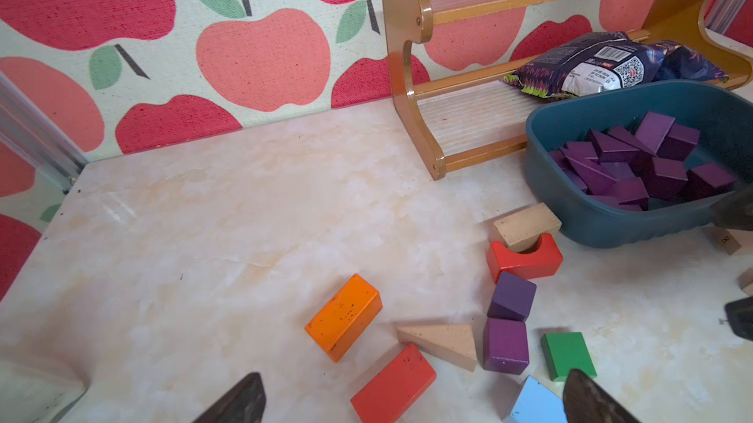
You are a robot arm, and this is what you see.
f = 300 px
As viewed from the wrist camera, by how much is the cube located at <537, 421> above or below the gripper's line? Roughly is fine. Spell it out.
Down by eleven centimetres.
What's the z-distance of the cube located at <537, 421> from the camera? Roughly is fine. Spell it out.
Nineteen centimetres.
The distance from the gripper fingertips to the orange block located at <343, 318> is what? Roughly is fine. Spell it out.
Fifteen centimetres.
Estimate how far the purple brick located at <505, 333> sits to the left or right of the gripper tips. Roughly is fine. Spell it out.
Right by seven centimetres.
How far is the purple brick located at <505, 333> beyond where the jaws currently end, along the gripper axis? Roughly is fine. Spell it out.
Ten centimetres.
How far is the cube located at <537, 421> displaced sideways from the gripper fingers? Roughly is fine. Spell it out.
Right by eight centimetres.
